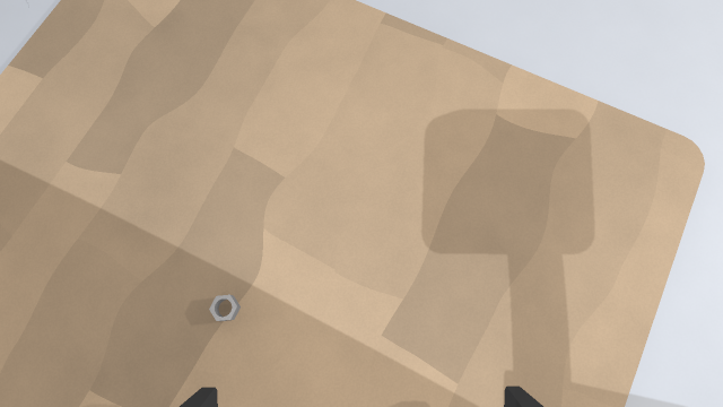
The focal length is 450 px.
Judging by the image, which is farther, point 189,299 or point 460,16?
point 460,16

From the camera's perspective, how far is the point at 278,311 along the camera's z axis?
18.0 centimetres

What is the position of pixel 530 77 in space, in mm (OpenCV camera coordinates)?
(77, -58, 205)

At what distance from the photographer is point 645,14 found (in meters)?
0.215

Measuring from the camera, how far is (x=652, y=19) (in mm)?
214

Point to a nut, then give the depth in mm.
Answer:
(216, 308), 178 mm

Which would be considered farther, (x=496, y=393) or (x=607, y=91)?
(x=607, y=91)

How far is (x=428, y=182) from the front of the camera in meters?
0.193

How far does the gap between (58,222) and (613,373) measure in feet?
0.767

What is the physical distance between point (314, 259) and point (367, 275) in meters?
0.023

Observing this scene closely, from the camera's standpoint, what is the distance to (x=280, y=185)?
7.66 inches

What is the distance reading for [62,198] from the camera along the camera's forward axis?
0.196m

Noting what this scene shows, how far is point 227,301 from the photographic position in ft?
0.596

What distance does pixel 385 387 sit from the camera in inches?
6.74

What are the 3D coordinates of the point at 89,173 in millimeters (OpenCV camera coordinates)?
(-120, -13, 199)

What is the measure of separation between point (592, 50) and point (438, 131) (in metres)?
0.085

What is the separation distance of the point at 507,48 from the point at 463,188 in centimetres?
7.4

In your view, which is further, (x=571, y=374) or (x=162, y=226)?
(x=162, y=226)
